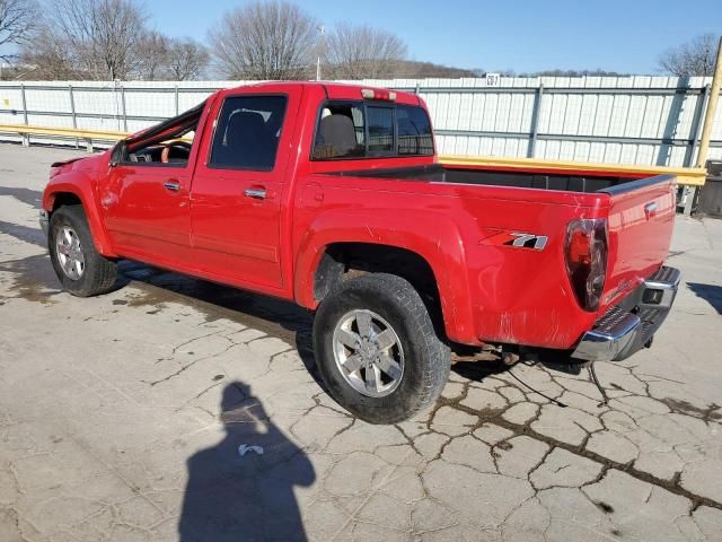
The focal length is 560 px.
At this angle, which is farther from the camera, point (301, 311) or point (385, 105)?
point (301, 311)

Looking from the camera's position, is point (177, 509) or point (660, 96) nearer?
point (177, 509)

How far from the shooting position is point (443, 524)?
8.20 ft

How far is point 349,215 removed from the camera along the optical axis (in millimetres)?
3172

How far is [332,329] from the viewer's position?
132 inches

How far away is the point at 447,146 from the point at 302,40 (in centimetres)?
3532

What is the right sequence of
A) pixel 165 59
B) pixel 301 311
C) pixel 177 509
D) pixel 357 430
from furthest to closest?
pixel 165 59 > pixel 301 311 > pixel 357 430 > pixel 177 509

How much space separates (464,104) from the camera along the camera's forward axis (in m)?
15.1

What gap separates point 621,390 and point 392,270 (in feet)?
5.91

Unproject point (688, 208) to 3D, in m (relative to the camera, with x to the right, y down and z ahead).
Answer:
(6.69, -1.28, 11.45)

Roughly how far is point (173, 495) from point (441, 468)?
4.36 ft

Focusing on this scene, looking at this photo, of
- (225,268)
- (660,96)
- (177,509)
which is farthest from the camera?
(660,96)

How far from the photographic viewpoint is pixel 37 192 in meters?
12.0

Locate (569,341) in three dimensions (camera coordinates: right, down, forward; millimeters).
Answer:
(979, 332, 2637)

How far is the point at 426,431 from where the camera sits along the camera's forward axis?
128 inches

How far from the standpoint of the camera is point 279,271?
368 centimetres

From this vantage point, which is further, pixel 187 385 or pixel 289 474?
pixel 187 385

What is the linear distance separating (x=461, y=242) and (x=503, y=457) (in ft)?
3.94

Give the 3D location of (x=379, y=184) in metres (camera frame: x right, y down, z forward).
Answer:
(0.10, -0.48, 3.10)

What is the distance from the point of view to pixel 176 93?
20.6m

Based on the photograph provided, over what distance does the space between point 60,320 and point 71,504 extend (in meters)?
2.67

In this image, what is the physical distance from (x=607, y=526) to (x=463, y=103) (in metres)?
13.9

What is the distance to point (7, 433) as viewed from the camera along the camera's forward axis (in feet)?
10.2
